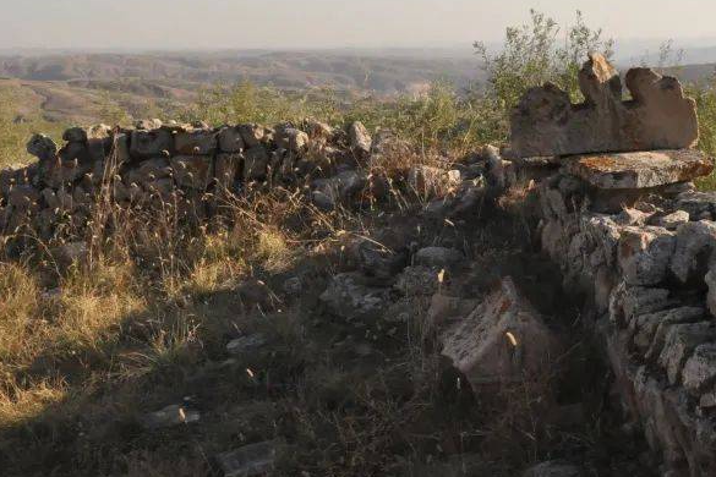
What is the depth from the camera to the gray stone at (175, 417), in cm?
511.7
